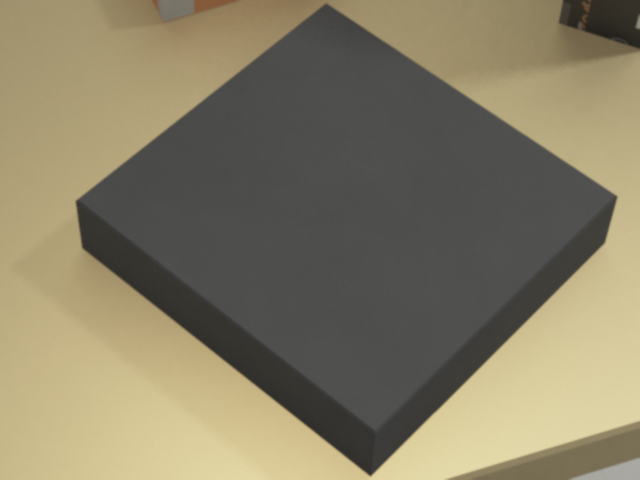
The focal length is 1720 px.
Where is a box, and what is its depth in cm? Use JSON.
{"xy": [346, 232], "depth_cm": 66.6}
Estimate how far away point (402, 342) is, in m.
0.64
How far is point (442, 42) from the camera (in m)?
0.77
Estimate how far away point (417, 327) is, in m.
0.64
